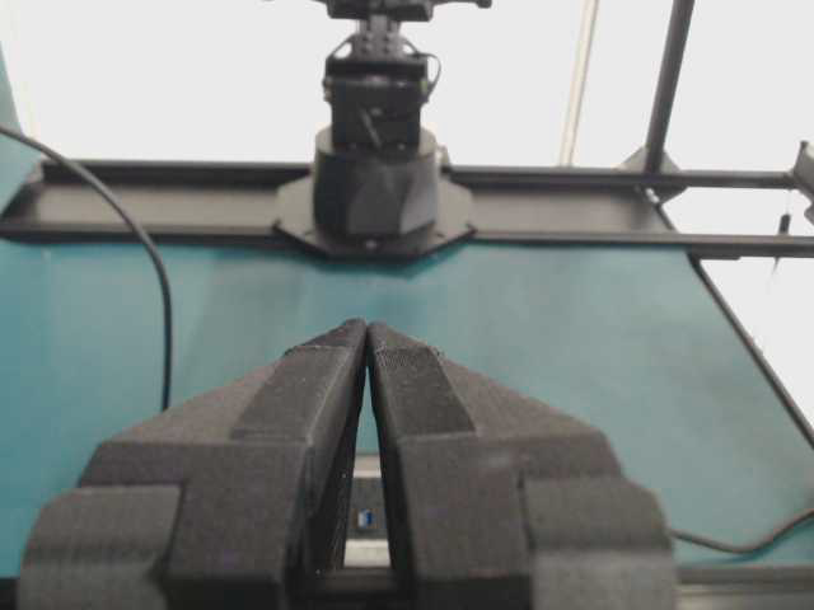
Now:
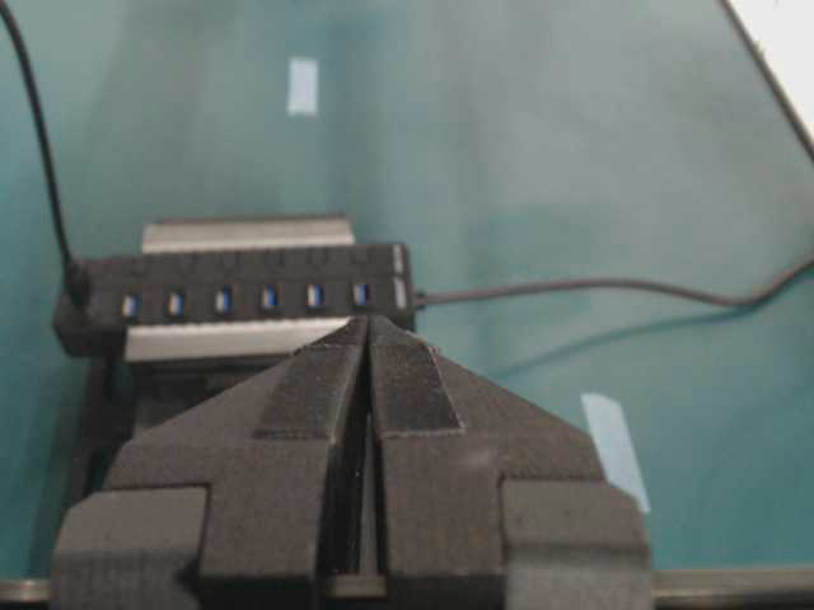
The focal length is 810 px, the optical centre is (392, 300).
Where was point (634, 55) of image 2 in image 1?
[637, 335]
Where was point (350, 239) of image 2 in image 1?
hidden
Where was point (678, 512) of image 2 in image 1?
out of view
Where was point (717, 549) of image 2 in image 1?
out of view
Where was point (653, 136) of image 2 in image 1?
[656, 403]
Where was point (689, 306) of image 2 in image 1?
[696, 552]
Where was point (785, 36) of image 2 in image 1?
[769, 322]
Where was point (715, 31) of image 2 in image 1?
[707, 317]
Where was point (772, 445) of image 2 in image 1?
out of view
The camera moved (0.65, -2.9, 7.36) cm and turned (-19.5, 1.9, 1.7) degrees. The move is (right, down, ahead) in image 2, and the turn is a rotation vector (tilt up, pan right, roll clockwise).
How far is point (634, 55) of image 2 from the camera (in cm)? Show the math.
Same point in image 1: (637, 335)
Lens distortion: small
With the camera's turn undone = (637, 335) rotated by (19.5, -1.9, -1.7) degrees = (615, 46)
Parallax in x = 615 − 634 = -19 px
Pixels from centre = 615 − 392 = 223 px
Depth = (focal length × move right − pixels from centre × move ahead) ÷ parallax = (810 × 0.65 − 223 × 7.36) ÷ (-19) = (526.5 − 1641.28) ÷ (-19) = -1114.78 ÷ (-19) = 58.7 cm
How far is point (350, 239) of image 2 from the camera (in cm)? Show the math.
Same point in image 1: hidden, so can't triangulate
Estimated depth ≈ 40.3 cm
